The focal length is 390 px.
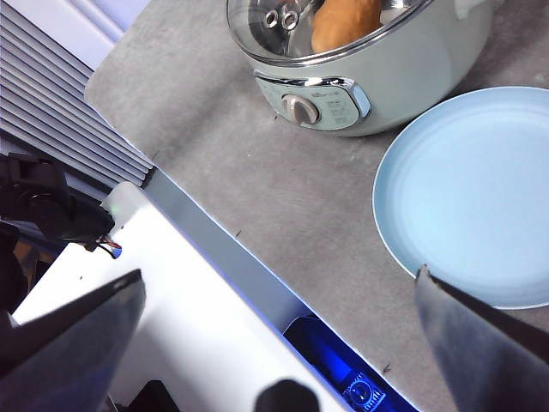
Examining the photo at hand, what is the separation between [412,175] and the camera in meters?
0.379

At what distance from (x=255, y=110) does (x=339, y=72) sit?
216mm

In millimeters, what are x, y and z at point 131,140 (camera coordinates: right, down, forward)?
(-242, -104, 627)

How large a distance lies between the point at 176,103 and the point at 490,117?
444 millimetres

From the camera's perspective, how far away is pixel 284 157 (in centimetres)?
46.9

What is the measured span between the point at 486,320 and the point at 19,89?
5.018 feet

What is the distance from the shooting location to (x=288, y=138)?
0.477 m

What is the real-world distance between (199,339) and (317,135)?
268mm

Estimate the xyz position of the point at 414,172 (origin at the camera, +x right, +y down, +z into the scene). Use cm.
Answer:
(13.1, -3.2, 37.9)

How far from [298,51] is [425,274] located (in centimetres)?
37.3

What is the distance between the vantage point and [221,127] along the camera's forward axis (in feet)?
1.773

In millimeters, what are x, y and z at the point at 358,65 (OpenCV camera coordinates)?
(63, -114, 319)

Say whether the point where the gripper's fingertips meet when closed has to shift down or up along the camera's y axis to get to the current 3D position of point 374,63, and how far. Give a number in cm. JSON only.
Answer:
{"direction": "up", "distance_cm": 14.2}

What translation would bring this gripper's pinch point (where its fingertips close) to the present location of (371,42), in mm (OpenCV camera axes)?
(70, -153, 170)

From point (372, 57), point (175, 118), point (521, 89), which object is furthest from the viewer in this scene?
point (175, 118)

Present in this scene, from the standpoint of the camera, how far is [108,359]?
0.106 metres

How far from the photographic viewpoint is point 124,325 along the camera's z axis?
0.113 meters

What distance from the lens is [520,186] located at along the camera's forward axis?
332mm

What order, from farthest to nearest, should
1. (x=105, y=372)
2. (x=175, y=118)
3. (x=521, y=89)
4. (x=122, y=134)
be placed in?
(x=122, y=134)
(x=175, y=118)
(x=521, y=89)
(x=105, y=372)

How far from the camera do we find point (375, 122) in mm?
376

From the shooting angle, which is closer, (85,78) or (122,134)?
(122,134)

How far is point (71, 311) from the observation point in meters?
0.096

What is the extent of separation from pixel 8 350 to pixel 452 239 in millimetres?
333

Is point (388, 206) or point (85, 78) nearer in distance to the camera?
point (388, 206)

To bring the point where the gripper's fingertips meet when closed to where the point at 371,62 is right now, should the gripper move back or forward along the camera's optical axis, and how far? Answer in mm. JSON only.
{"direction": "forward", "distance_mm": 183}

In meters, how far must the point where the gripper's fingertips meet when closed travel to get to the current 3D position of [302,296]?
0.265

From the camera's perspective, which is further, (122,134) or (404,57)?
(122,134)
